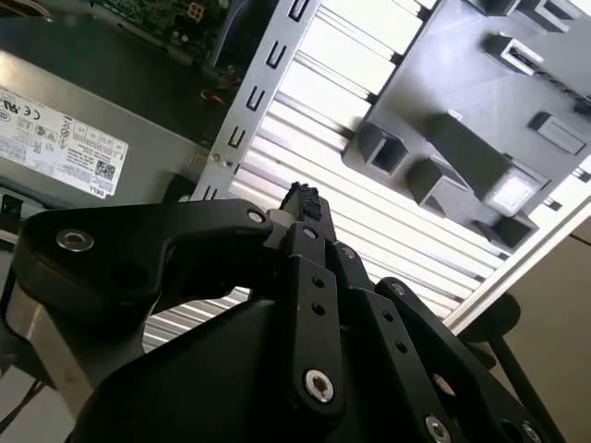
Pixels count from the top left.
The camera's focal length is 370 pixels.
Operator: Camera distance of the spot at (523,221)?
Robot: Close to 35.9 centimeters.
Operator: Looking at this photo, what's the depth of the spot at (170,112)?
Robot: Roughly 22.0 centimeters.
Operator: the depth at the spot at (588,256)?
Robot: 144.4 centimeters from the camera.
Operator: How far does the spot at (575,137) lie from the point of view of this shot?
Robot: About 34.1 centimeters.
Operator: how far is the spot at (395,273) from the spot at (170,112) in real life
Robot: I get 33.3 centimeters.
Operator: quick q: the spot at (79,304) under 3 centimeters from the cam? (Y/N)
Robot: N
